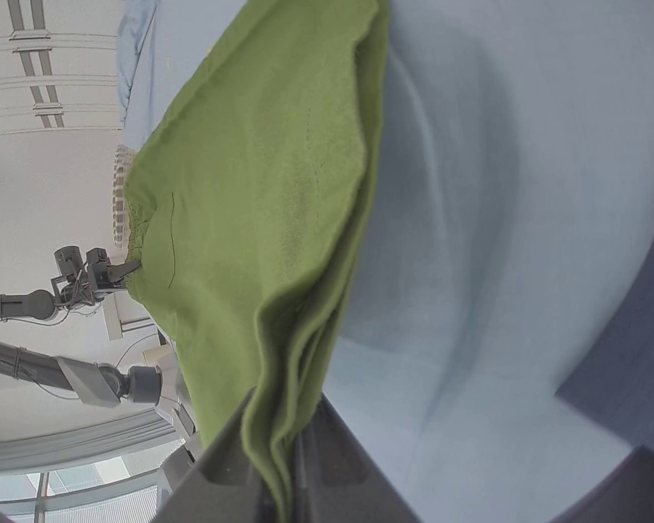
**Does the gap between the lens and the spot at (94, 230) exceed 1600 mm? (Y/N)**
Y

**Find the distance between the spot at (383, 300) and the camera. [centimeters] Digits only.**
12.0

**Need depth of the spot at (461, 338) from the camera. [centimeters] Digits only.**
9.7

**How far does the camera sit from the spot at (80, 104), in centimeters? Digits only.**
119.9

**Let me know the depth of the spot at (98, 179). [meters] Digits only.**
1.961

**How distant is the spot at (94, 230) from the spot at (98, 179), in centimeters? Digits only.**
59.9

